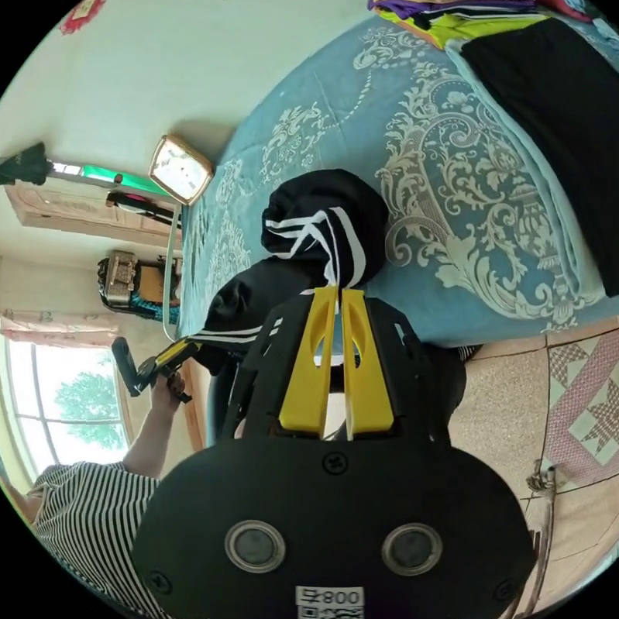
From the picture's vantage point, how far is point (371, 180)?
27.6 cm

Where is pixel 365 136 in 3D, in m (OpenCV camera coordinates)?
(0.086, -0.289, 0.284)

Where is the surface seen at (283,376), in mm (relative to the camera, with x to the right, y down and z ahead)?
(-9, 23, 74)

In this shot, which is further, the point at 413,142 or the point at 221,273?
the point at 221,273

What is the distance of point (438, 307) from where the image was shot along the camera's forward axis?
8.37 inches

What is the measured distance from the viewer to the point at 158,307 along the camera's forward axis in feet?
6.46

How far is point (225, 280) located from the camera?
24.50 inches

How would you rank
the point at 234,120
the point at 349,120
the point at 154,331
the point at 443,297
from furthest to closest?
the point at 154,331
the point at 234,120
the point at 349,120
the point at 443,297

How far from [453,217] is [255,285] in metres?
0.36

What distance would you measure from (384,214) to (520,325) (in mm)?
211

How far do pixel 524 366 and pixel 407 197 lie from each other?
62.1 cm

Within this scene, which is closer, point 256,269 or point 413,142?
point 413,142

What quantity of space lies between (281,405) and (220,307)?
47.2 cm

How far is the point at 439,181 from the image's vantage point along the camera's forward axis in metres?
0.20

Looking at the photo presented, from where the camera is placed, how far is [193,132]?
692 mm

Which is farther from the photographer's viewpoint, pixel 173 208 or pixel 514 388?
pixel 173 208

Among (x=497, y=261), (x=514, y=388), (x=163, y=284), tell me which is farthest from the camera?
(x=163, y=284)

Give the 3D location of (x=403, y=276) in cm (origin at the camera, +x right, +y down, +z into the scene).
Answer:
(11.2, -3.9, 24.2)

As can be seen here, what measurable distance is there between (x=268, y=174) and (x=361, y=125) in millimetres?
288

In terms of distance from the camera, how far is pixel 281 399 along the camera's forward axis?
0.223 feet

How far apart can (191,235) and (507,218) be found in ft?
3.86

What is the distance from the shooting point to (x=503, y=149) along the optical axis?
0.456 feet

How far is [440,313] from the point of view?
21.2cm
